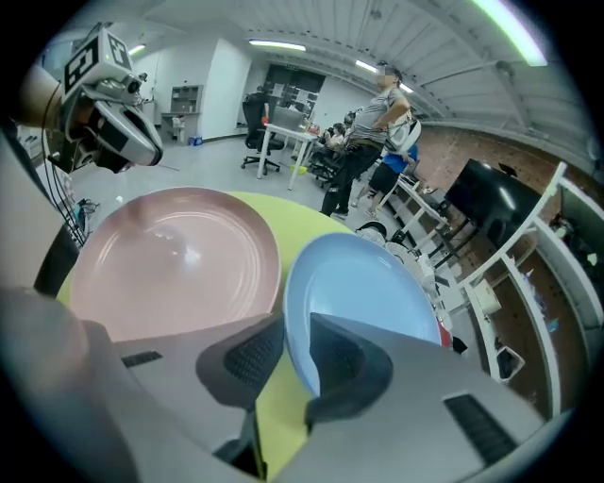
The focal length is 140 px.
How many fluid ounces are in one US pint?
16 US fluid ounces
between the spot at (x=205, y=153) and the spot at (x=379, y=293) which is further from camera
spot at (x=205, y=153)
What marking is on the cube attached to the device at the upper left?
It has black and white square patterns, like printed tracking markers.
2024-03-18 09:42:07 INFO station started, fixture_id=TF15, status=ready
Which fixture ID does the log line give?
The fixture ID is TF15.
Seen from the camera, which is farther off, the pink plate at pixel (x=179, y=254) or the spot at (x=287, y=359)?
pink plate at pixel (x=179, y=254)
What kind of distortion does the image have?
Strong fisheye distortion with dark corners
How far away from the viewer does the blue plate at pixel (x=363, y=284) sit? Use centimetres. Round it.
21
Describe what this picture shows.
A wide-angle view over a gripper shows a pink plate and a blue plate on a yellow-green surface, with people and desks in a large room behind.
